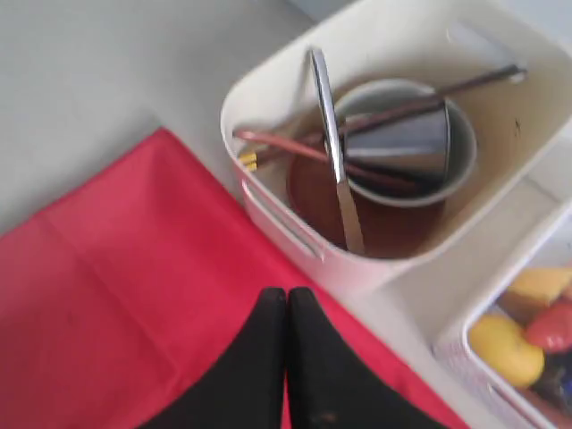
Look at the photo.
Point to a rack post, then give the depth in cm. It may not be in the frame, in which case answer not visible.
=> not visible
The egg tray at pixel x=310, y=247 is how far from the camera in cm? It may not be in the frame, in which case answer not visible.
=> not visible
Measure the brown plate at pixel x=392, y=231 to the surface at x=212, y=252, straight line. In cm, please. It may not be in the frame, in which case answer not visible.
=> 15.6 centimetres
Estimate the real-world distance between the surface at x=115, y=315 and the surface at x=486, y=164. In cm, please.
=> 35.7 centimetres
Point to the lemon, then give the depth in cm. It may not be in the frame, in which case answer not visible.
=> x=505, y=349, 31.9 centimetres
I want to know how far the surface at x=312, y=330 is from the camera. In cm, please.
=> 9.2 centimetres
